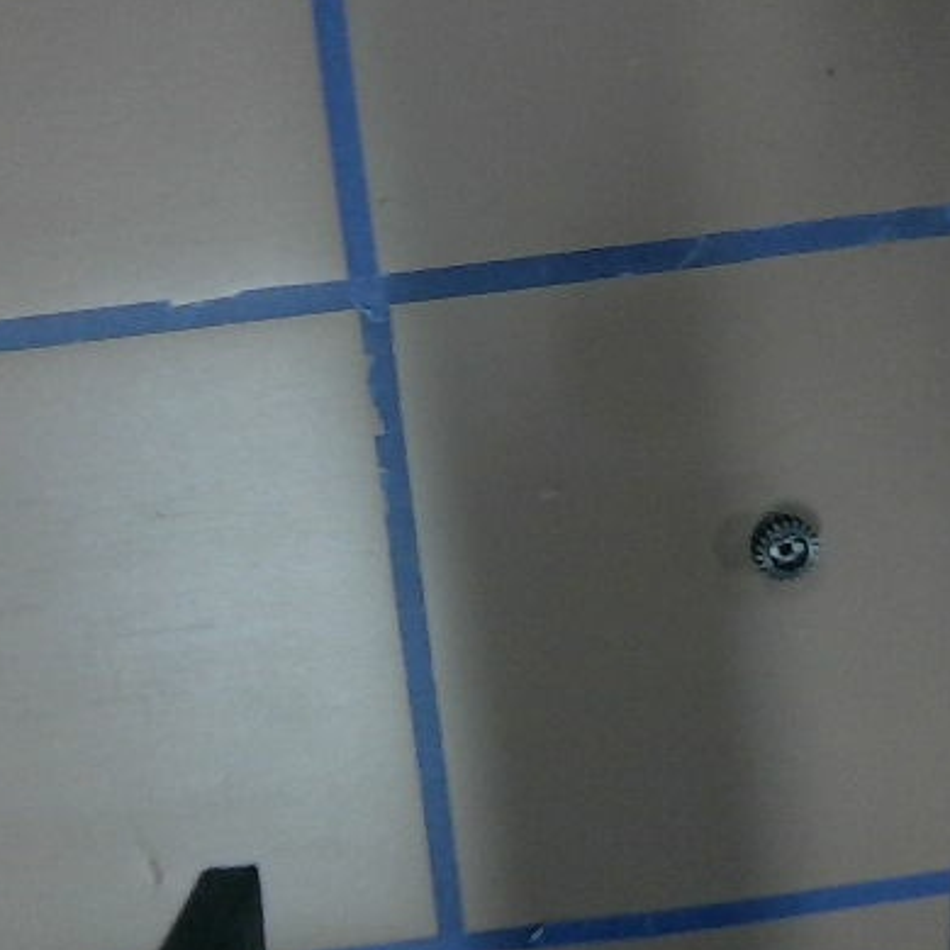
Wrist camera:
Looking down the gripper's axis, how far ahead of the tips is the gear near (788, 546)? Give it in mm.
Roughly 229mm.

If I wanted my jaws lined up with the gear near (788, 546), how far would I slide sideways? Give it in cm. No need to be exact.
Right by 8cm.

